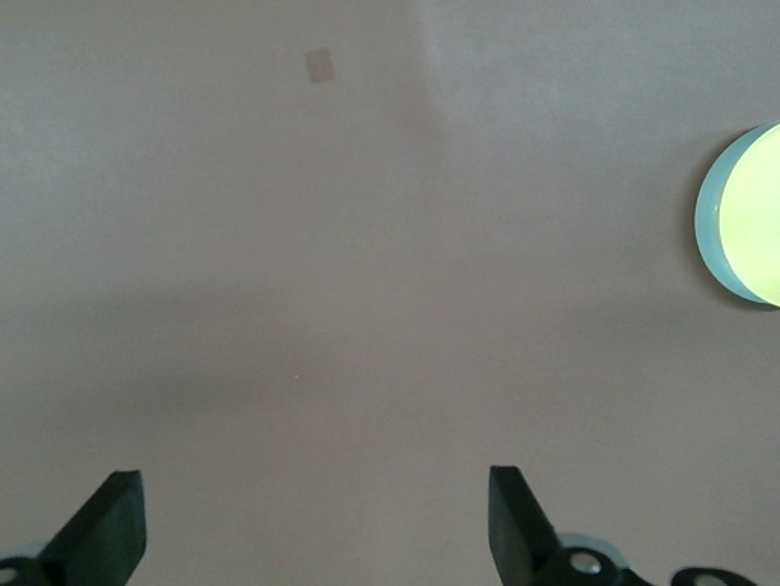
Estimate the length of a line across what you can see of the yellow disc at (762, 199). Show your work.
True size: about 16.5 cm
Endpoints: (762, 125), (762, 303)
Size in pixels = 303 - 125 = 178 px
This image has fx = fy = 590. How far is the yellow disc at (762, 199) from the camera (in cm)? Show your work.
Distance from the camera = focal length * true size / size in pixels = 590 * 16.5 / 178 = 54.7 cm
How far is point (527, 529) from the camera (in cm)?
11.7
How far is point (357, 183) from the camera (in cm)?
56.7
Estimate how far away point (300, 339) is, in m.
0.591
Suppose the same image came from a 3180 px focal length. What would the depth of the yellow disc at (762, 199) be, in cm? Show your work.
Distance from the camera = focal length * true size / size in pixels = 3180 * 16.5 / 178 = 294.8 cm
